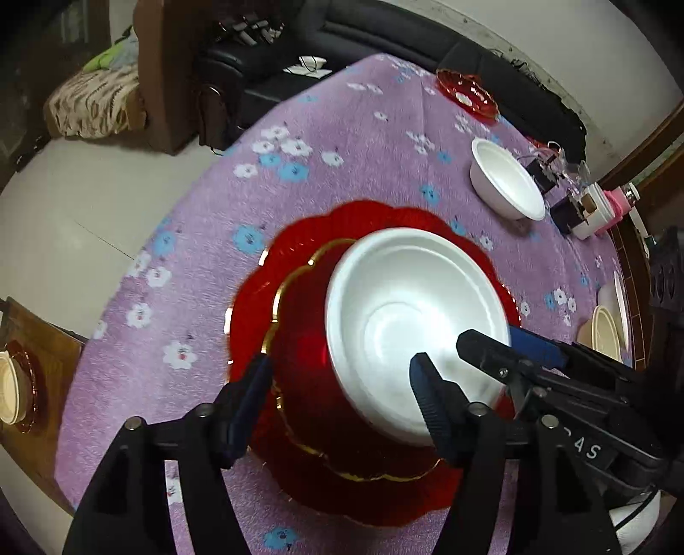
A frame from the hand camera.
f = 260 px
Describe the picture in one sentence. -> Black gripper fingers are around a white bowl sitting on stacked red plates with gold trim, on a table with a purple floral cloth, with a black sofa in the background.
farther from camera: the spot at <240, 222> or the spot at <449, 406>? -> The spot at <240, 222>.
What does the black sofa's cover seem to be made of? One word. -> Leather
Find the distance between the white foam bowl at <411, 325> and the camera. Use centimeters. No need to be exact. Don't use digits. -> Sixteen centimetres.
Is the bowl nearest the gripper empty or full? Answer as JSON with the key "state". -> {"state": "empty"}
